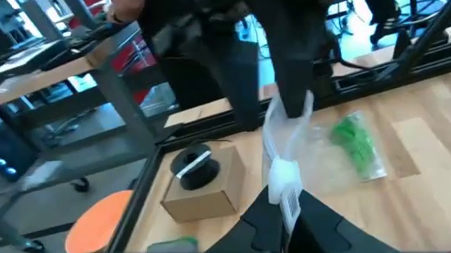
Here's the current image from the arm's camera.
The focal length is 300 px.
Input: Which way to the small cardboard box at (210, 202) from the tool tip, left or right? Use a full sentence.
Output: Relative to my fingers, the small cardboard box at (210, 202) is on my left.
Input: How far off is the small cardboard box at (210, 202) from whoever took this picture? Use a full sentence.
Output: The camera's distance to the small cardboard box at (210, 202) comes out to 17.0 inches.
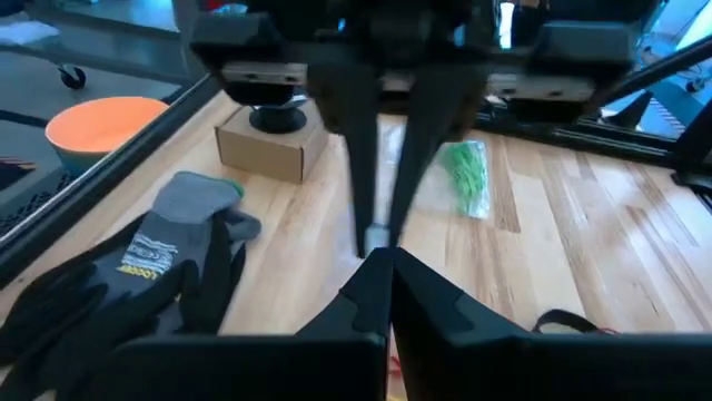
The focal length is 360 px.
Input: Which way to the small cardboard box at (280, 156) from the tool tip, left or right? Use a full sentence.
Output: Relative to my fingers, the small cardboard box at (280, 156) is on my left.
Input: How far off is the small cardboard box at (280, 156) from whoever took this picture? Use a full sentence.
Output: The camera's distance to the small cardboard box at (280, 156) comes out to 16.0 inches.
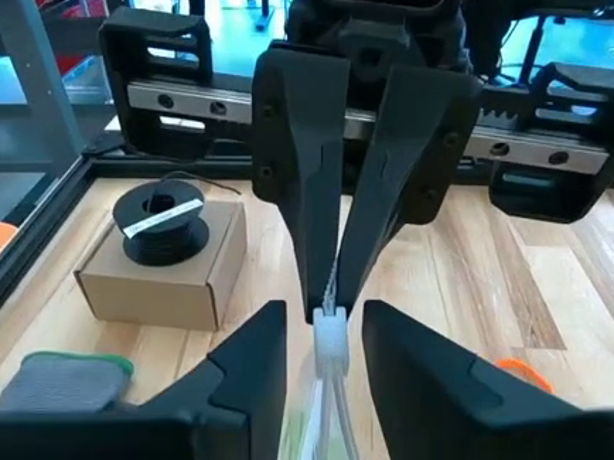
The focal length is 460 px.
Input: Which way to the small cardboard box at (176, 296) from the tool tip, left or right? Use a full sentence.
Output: Relative to my fingers, the small cardboard box at (176, 296) is on my left.
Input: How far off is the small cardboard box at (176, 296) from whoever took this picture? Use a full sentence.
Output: The camera's distance to the small cardboard box at (176, 296) comes out to 13.2 inches.
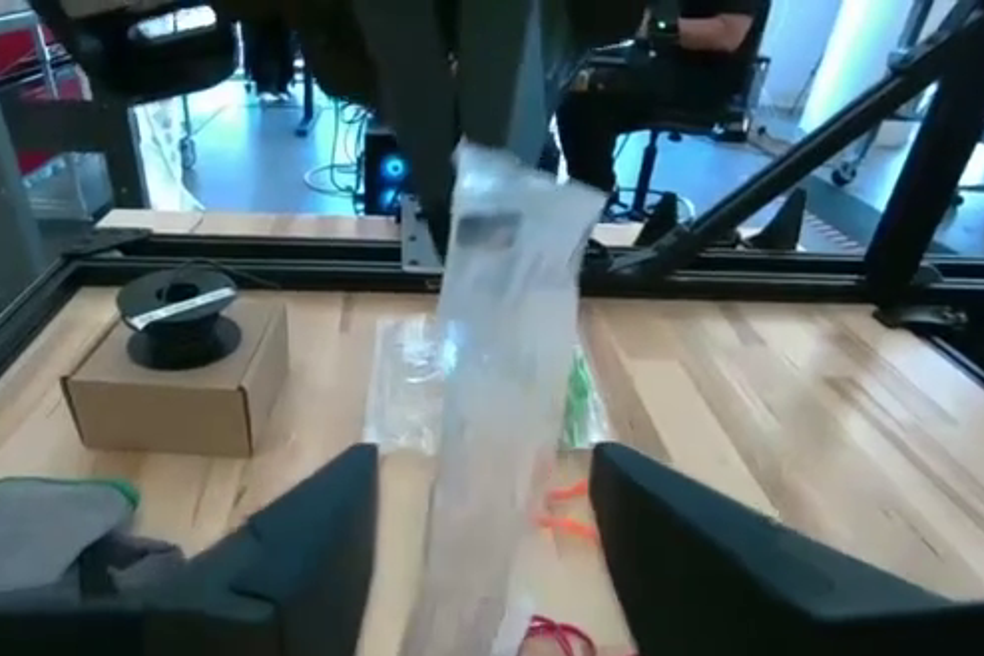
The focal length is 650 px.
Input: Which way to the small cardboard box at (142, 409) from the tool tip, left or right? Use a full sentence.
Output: Relative to my fingers, the small cardboard box at (142, 409) is on my left.
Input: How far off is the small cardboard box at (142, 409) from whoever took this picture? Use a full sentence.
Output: The camera's distance to the small cardboard box at (142, 409) comes out to 14.6 inches.
